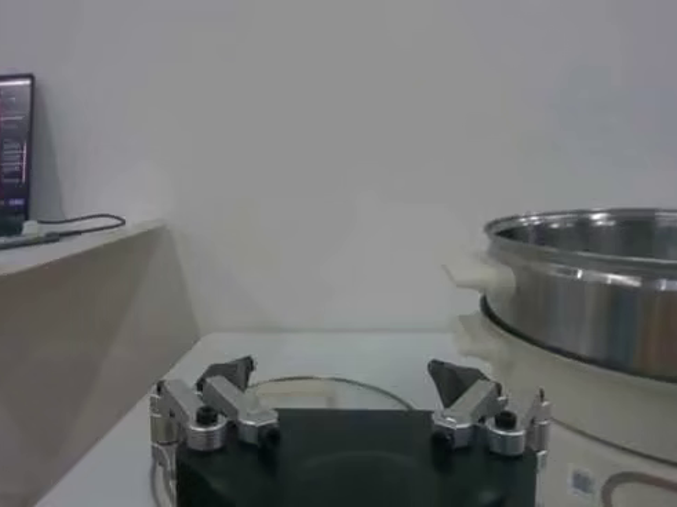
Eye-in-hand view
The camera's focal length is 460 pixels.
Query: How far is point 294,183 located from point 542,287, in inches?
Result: 19.5
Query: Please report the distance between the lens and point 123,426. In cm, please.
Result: 52.4
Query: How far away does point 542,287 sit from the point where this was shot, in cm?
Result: 32.8
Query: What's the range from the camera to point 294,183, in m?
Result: 0.749
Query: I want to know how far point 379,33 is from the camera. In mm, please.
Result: 700
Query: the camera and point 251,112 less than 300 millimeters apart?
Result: nope
